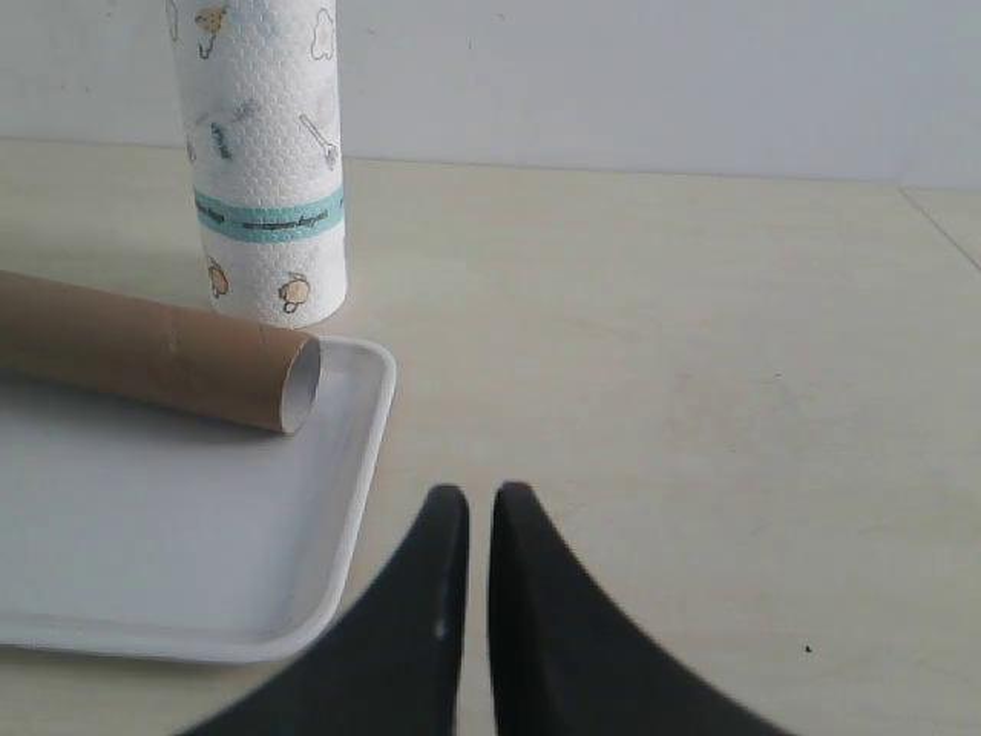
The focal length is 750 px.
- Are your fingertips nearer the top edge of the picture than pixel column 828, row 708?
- yes
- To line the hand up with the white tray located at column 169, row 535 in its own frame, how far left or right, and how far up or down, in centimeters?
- left 13.3 cm / down 12.0 cm
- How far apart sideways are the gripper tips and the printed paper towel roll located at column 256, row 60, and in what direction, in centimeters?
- left 10.7 cm
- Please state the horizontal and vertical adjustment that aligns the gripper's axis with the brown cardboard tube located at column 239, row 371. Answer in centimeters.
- left 11.2 cm / down 6.6 cm
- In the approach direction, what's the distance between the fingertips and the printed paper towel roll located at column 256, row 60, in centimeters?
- 28.6 cm
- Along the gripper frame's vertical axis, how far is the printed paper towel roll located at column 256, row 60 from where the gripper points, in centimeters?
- up 6.8 cm
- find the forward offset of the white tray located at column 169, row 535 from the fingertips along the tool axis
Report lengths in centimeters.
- 17.3 cm
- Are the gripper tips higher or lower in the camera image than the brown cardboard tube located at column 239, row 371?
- lower
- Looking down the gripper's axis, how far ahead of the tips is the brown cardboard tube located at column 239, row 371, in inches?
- 8.8 in
